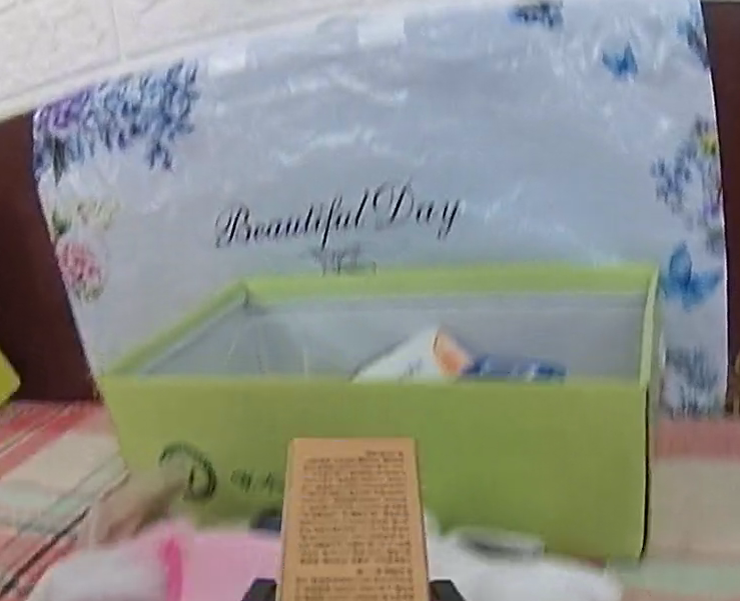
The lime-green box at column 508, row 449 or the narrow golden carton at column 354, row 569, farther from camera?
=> lime-green box
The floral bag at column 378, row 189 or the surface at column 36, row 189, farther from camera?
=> surface at column 36, row 189
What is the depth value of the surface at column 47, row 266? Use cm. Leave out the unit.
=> 58.7
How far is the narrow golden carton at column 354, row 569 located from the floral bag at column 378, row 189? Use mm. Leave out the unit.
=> 352
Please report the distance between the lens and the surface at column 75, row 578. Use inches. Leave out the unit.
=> 10.3
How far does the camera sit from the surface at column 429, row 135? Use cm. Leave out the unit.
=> 44.1
